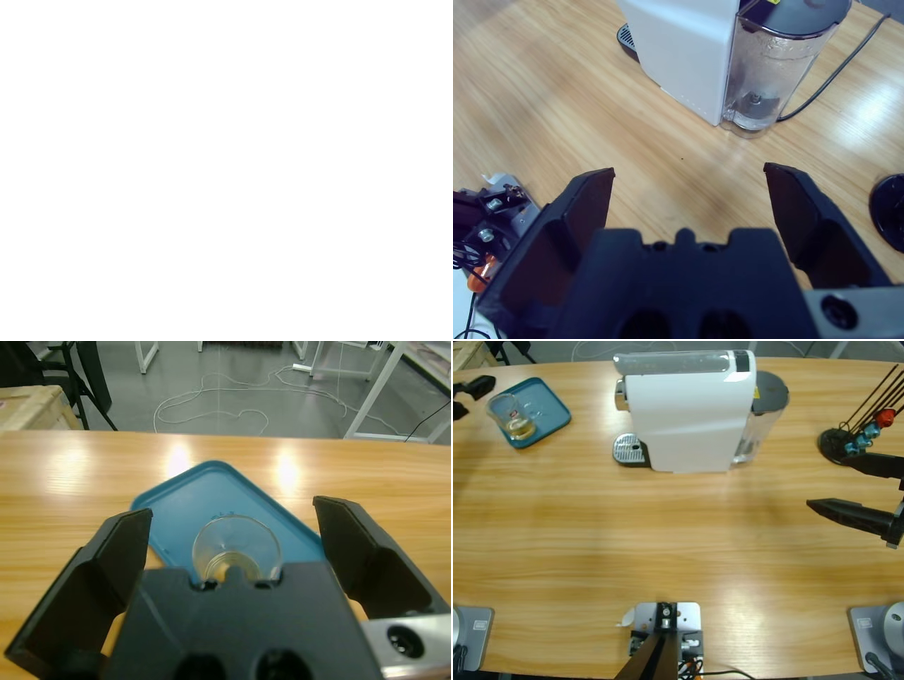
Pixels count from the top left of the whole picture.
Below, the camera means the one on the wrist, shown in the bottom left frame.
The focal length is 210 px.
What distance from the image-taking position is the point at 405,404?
6.948ft

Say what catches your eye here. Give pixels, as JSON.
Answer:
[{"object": "glass", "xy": [235, 552]}]

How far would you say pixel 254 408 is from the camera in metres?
1.872

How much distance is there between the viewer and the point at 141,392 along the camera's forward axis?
6.311 ft

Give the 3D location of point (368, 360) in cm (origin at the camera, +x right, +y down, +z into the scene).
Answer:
(177.6, -209.2, 262.7)

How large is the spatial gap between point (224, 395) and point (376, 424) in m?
1.397

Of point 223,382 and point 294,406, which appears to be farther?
point 223,382

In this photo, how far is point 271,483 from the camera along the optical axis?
33.6cm

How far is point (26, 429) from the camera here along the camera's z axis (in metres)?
0.605

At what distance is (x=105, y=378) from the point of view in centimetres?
204.3

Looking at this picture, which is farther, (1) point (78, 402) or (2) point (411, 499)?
(1) point (78, 402)

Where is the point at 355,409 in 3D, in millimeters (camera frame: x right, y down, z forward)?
(1190, -1076, 1963)

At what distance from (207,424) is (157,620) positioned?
6.075 feet

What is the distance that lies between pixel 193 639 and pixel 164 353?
3.233 metres

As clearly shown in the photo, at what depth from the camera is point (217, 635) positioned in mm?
43

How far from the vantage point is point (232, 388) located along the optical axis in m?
2.053

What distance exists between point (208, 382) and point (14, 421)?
1931 mm

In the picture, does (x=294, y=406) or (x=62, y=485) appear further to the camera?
(x=294, y=406)
